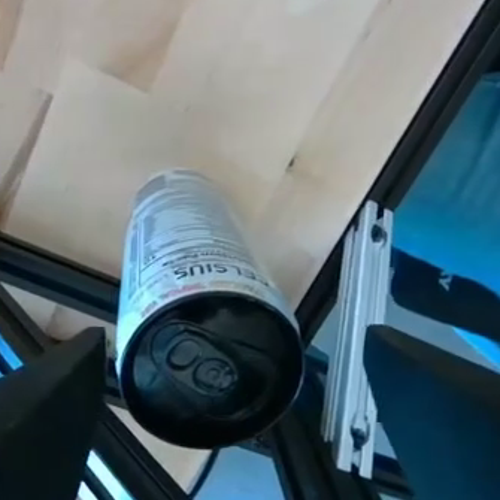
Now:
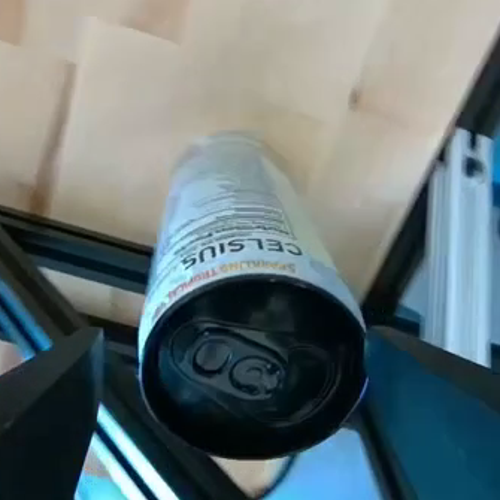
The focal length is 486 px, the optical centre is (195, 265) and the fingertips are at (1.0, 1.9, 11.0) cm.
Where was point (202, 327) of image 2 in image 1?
[182, 328]
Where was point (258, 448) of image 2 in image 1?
[202, 439]
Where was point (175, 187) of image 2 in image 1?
[147, 212]
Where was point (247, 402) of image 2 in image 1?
[202, 397]
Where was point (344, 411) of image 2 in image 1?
[275, 409]
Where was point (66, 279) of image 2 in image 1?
[16, 292]
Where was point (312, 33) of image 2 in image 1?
[266, 100]
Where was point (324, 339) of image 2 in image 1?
[272, 352]
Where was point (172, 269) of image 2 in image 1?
[163, 277]
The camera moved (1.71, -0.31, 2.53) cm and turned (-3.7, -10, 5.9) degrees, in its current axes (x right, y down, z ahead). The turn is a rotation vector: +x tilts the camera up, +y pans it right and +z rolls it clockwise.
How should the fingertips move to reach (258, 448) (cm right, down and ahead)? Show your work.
In image 1: (202, 439)
Lens distortion: small
With the camera's turn undone = (202, 439) rotated by (3.7, 10, -5.9) degrees = (303, 402)
Parallax in y = 402 − 448 = -46 px
Pixels from centre = 402 − 265 = 137 px
Depth = (focal length × move down − pixels from centre × move ahead) / parallax = (486 × (-0.31) − 137 × 2.53) / (-46) = (-150.66 − 346.61) / (-46) = -497.27 / (-46) = 10.8 cm
Right of the camera = (x − centre x) × depth / focal length = (258 − 195) × 10.8 / 486 = 1.4 cm
Down from the camera = (y − centre y) × depth / focal length = (448 − 265) × 10.8 / 486 = 4.1 cm
From the fingertips = (right, down, depth) − fingertips = (1.4, 4.1, 10.8) − (1.0, 1.9, 11.0) = (0.4, 2.2, -0.2) cm
Between the fingers? no
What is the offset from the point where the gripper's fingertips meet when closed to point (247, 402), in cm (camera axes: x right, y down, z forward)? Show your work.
In image 1: (202, 397)
Lens distortion: small
With the camera's turn undone = (202, 397) rotated by (3.7, 10, -5.9) degrees = (299, 360)
Parallax in x = 299 − 247 = 52 px
Pixels from centre = 299 − 195 = 104 px
Depth = (focal length × move right − pixels from centre × move ahead) / parallax = (486 × 1.71 − 104 × 2.53) / 52 = (831.06 − 263.12) / 52 = 567.94 / 52 = 10.9 cm
Right of the camera = (x − centre x) × depth / focal length = (247 − 195) × 10.9 / 486 = 1.2 cm
Down from the camera = (y − centre y) × depth / focal length = (402 − 265) × 10.9 / 486 = 3.1 cm
From the fingertips = (right, down, depth) − fingertips = (1.2, 3.1, 10.9) − (1.0, 1.9, 11.0) = (0.2, 1.2, -0.1) cm
Between the fingers? maybe
